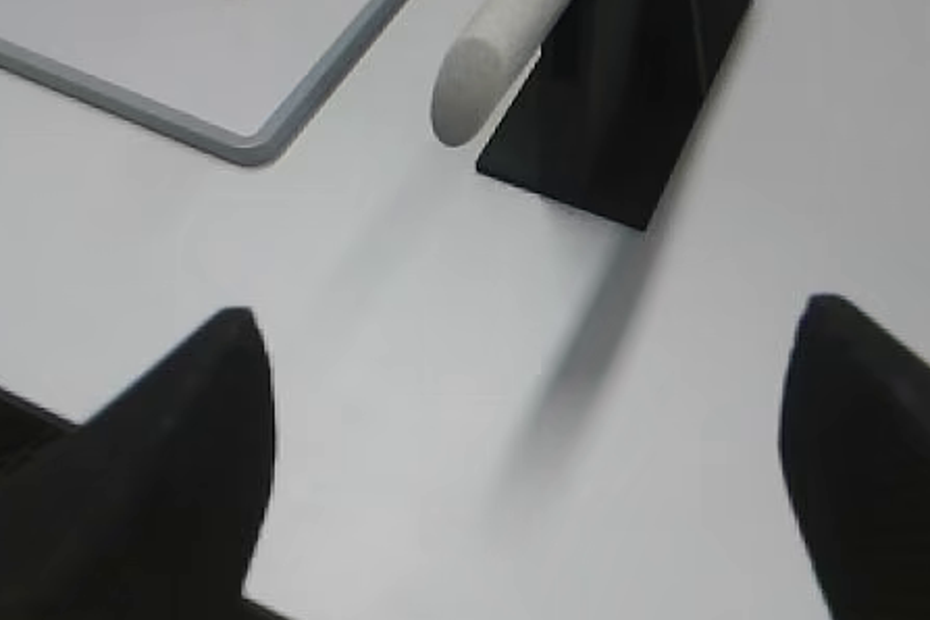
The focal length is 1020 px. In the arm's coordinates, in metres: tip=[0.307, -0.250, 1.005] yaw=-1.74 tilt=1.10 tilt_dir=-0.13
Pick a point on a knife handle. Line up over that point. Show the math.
Knife handle: pixel (531, 21)
Going straight down, the gripper lands: below the image
Gap right in the image ≈ -0.005 m
Gap up in the image ≈ 0.159 m
Image right, in the arm's axes = (cos(yaw), sin(yaw)) = (cos(-1.74), sin(-1.74)) = (-0.168, -0.986)
Image up, in the arm's axes = (-sin(yaw), cos(yaw)) = (0.986, -0.168)
Move = gap right × image right + gap up × image up = -0.005 × (-0.168, -0.986) + 0.159 × (0.986, -0.168) = (0.158, -0.022) m
Target = tip + move = (0.307, -0.250) + (0.158, -0.022) = (0.465, -0.272) m
Length of the move = √(0.158² + (-0.022)²) = 0.160 m
Lined up already (within 0.02 m)? 0.160 ≥ 0.02, so no
